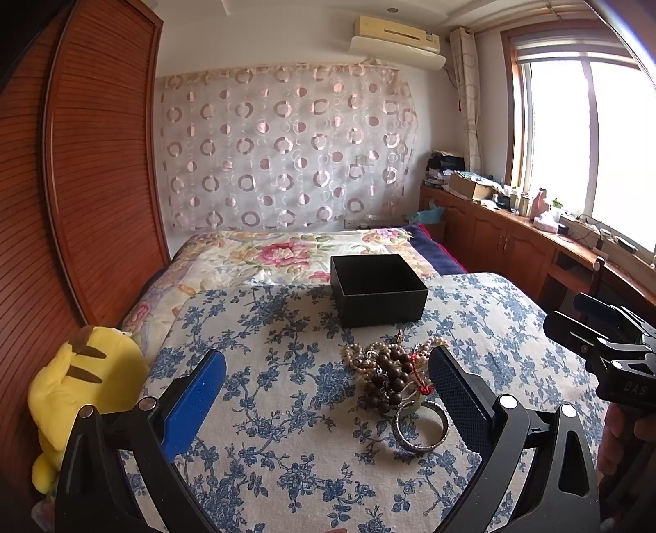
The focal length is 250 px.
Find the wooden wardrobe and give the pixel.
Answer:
[82,163]

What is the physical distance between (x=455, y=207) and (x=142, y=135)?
212.8cm

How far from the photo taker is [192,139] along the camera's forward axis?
5.421ft

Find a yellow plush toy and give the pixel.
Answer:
(88,394)

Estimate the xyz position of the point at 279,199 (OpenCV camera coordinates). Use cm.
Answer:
(-41.4, -67.8, 206.4)

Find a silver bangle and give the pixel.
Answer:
[420,429]

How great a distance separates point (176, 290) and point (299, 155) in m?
1.575

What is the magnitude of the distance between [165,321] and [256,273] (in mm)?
475

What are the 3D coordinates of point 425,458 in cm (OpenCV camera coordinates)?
(9.3, 17.1, 18.2)

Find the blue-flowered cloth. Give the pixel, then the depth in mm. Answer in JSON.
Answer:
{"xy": [287, 410], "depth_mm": 238}

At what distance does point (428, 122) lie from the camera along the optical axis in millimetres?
1917

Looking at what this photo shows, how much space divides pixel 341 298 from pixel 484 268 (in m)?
1.597

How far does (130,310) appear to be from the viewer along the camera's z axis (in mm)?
795

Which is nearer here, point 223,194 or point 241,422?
point 241,422

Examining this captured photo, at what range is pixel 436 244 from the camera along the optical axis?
1380 millimetres

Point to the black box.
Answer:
(379, 288)

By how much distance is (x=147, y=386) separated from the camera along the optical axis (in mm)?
238

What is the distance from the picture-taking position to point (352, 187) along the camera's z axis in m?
2.121

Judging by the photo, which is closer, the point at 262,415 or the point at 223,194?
the point at 262,415

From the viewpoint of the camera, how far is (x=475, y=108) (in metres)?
1.550

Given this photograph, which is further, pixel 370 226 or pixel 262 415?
pixel 370 226

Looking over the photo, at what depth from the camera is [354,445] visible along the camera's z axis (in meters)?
0.202
